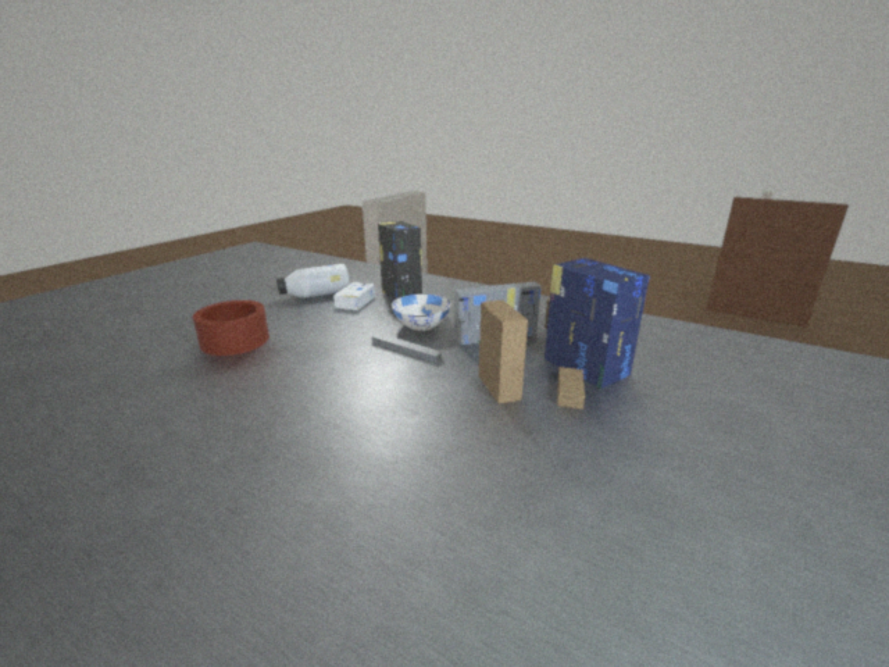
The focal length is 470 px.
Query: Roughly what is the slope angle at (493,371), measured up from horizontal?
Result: 90 degrees
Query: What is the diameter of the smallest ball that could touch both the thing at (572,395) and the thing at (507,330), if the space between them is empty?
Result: 1.7 inches
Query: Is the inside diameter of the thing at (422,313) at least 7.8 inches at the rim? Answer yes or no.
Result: no
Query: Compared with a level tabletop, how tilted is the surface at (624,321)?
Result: 90 degrees
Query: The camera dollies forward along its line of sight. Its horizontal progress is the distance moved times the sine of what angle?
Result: 66 degrees
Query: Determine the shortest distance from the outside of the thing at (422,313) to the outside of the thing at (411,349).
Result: 1.5 inches
